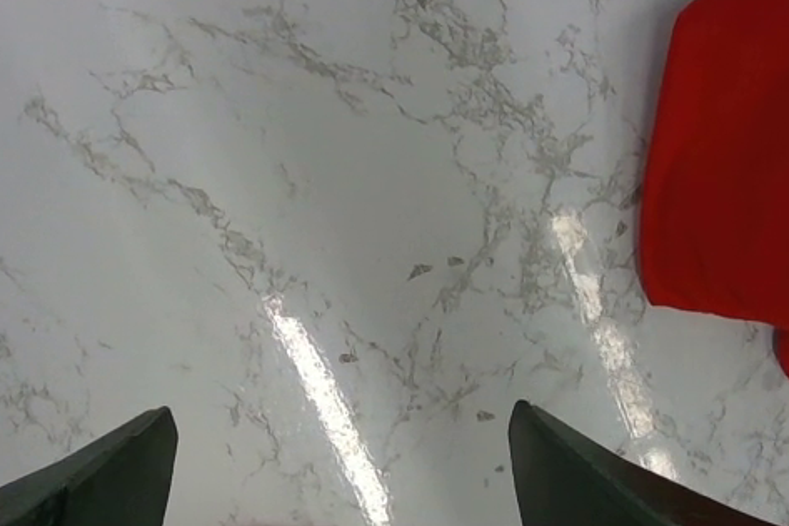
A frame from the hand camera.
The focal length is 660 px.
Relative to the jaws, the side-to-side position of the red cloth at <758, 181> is 7.9 inches right.
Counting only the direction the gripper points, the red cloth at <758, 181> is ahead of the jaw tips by 6.9 inches.
